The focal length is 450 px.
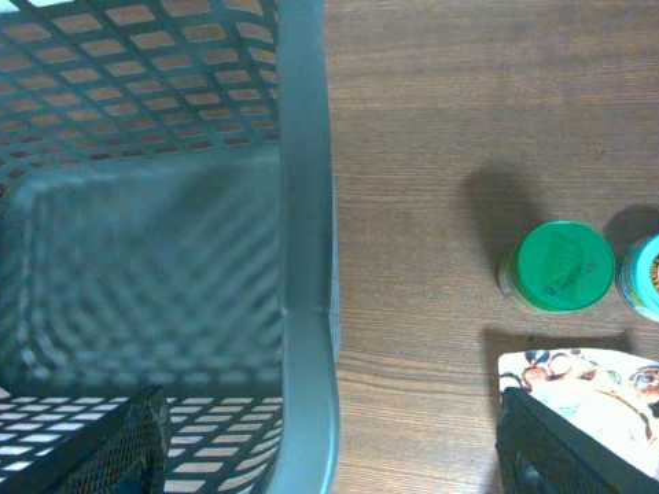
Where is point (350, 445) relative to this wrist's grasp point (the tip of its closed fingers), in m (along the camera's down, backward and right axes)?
(0.146, -0.309, 0.019)

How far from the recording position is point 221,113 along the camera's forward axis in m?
0.381

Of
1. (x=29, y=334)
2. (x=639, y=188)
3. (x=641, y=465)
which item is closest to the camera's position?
(x=641, y=465)

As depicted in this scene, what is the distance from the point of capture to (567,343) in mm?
381

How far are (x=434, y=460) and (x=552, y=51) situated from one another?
1.303 feet

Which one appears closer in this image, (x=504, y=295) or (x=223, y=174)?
(x=504, y=295)

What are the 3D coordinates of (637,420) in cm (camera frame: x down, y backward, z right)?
(13.8, -34.7, 24.4)

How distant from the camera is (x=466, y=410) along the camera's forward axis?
1.277 feet

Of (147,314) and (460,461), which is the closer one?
(460,461)

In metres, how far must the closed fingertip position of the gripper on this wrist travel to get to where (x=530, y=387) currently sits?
0.328

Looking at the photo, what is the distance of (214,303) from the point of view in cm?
42.6

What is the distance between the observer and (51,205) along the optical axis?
0.477 meters

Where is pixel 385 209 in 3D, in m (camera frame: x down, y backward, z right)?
(-0.037, -0.431, 0.054)

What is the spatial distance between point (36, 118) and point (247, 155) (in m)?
0.182

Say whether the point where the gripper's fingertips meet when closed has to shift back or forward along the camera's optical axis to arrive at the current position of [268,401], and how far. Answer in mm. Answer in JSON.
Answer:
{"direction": "forward", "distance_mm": 295}

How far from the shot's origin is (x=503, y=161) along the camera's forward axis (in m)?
0.417

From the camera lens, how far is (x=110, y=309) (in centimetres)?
44.6

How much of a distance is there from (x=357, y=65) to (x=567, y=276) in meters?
0.292

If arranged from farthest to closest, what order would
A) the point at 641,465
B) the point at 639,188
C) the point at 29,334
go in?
the point at 29,334 > the point at 639,188 > the point at 641,465

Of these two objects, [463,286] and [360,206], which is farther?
[360,206]

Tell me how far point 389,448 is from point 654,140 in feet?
1.196

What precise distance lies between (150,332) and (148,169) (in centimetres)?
16.6

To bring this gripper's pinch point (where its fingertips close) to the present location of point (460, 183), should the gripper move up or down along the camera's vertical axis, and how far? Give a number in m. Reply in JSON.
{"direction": "up", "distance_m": 0.095}

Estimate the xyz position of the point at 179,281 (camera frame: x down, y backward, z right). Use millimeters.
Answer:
(34, -436, -146)

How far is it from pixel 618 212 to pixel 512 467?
38.3cm

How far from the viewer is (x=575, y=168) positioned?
40.3cm

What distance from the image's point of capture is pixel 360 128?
450 mm
